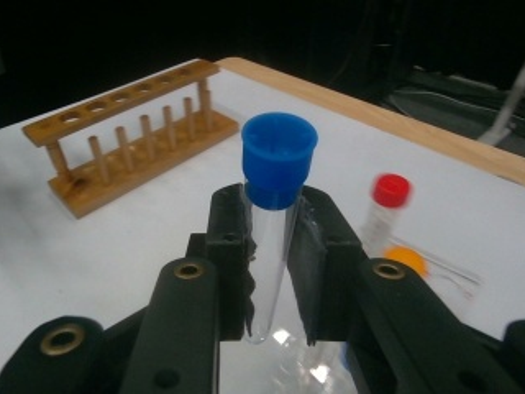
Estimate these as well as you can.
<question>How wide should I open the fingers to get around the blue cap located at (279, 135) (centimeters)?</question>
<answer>Somewhere near 1.2 cm.</answer>
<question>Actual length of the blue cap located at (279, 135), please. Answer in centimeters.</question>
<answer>1.9 cm, roughly.</answer>
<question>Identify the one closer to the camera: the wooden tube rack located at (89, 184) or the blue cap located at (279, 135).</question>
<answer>The blue cap is closest.</answer>
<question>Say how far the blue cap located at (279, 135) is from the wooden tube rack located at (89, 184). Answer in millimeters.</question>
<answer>Estimated: 367 mm.</answer>
